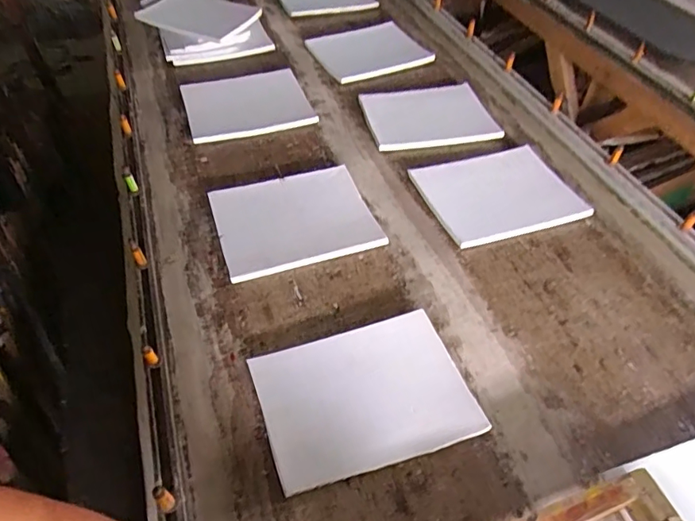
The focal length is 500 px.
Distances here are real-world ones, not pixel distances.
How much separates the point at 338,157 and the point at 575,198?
0.45m

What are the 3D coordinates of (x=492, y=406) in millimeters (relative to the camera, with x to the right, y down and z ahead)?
(195, 195, 666)

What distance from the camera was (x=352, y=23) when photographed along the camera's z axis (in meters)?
1.32

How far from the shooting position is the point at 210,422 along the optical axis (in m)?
0.65

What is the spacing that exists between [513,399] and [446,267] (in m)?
0.24

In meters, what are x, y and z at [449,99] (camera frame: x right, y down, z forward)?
(0.224, -0.355, 1.098)

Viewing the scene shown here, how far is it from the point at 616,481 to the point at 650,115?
1.06 metres

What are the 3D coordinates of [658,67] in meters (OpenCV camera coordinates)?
(0.792, -0.492, 1.265)

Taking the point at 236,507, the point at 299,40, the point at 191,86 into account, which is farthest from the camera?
the point at 299,40

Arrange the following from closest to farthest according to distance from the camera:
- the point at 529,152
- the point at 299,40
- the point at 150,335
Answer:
the point at 150,335 → the point at 529,152 → the point at 299,40

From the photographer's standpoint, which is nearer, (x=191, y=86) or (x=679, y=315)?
(x=679, y=315)

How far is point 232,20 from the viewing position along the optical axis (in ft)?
3.83

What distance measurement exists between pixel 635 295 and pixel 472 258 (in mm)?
253

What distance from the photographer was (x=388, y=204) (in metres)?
0.91

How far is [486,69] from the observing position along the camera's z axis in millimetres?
1167

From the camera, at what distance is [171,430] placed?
25.23 inches

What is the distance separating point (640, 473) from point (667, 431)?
4.42 inches

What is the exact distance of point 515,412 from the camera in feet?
2.17

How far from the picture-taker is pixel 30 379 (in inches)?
49.94

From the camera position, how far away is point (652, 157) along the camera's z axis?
151.3 cm

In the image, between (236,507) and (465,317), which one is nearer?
(236,507)

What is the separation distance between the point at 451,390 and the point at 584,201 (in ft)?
1.57

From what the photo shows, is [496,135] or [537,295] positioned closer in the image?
[537,295]
